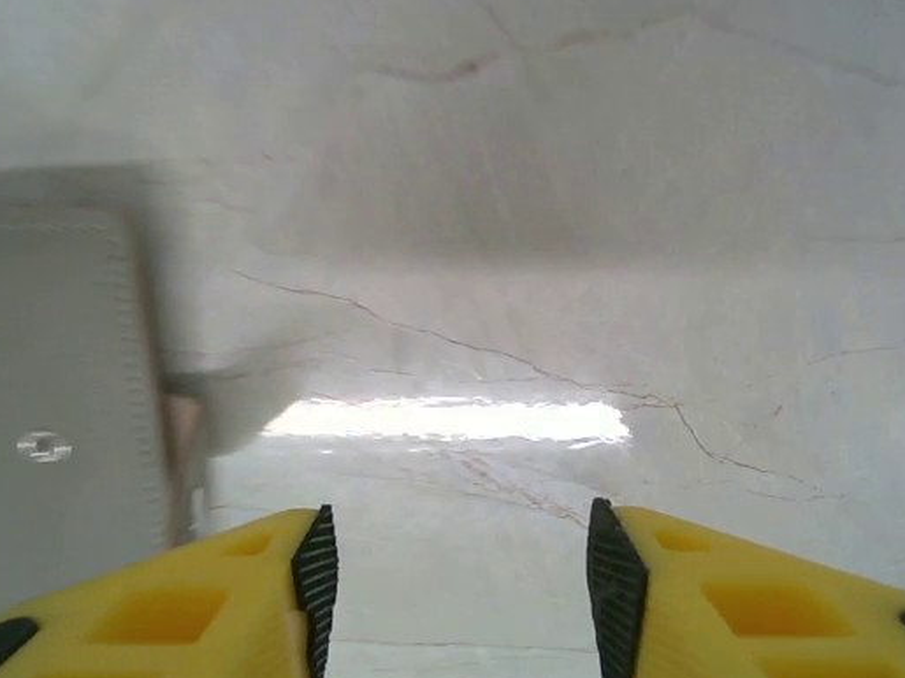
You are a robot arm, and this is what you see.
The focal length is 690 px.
the holder at x=13, y=403 depth estimate (cm): 15
the holder at x=13, y=403 L/R: left
